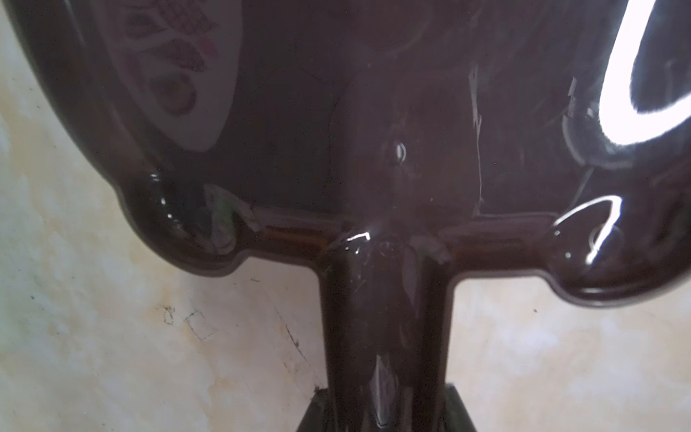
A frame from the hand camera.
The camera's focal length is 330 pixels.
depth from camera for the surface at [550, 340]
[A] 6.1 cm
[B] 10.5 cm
B
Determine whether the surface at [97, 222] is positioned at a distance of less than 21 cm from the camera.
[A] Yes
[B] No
A
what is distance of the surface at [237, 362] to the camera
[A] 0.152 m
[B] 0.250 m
A
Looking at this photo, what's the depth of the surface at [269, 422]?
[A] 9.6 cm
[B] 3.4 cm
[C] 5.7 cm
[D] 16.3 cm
D
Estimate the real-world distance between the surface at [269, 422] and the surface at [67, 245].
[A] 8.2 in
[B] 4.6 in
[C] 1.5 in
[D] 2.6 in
B
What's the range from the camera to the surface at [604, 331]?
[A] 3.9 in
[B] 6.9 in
A
